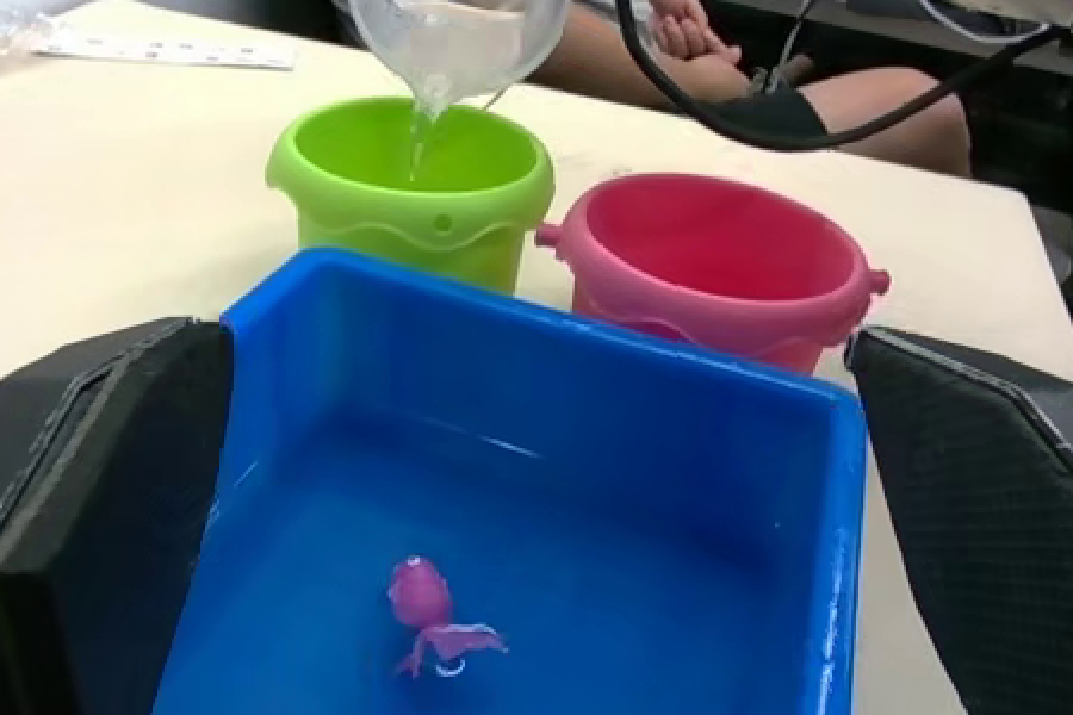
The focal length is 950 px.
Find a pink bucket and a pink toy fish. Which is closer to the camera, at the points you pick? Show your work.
Pink bucket: pixel (776, 272), depth ≈ 39.3 cm
Pink toy fish: pixel (420, 594), depth ≈ 27.7 cm
Compare the depths: 27.7 < 39.3
Closer to the camera: pink toy fish
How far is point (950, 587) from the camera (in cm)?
7.9
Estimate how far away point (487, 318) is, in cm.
31.9
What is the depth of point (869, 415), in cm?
9.6
